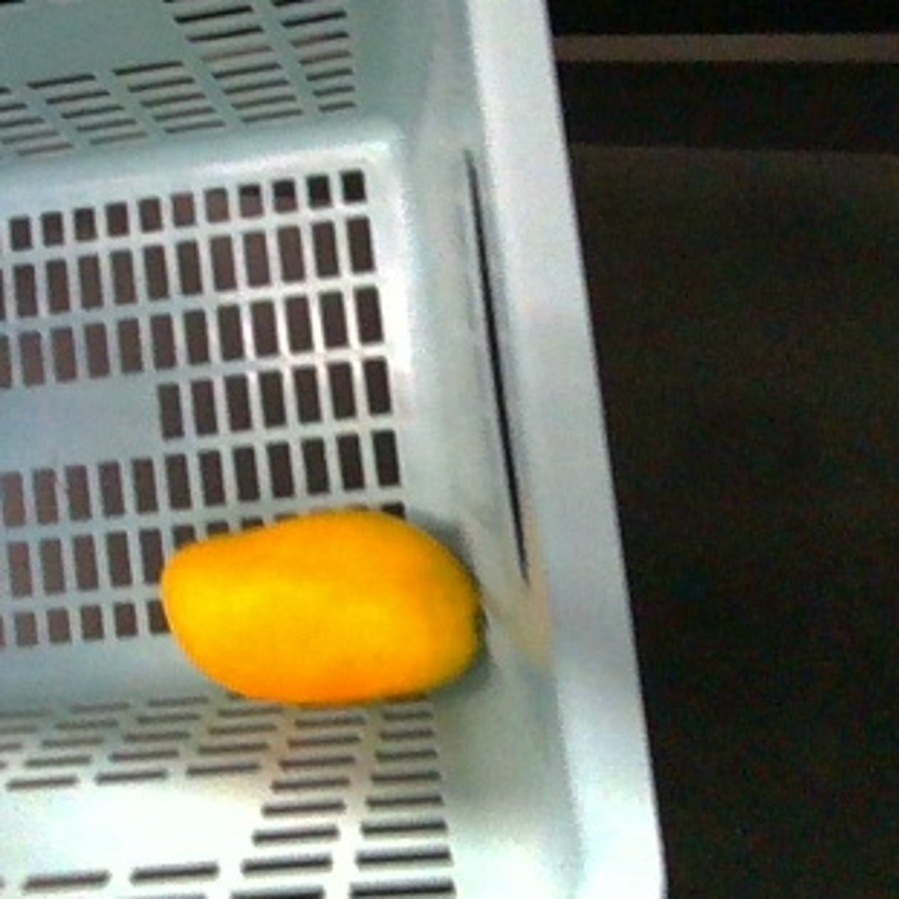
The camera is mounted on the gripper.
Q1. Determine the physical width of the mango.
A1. 6.3 cm

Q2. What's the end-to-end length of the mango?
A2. 10.5 cm

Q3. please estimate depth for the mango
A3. 37.4 cm

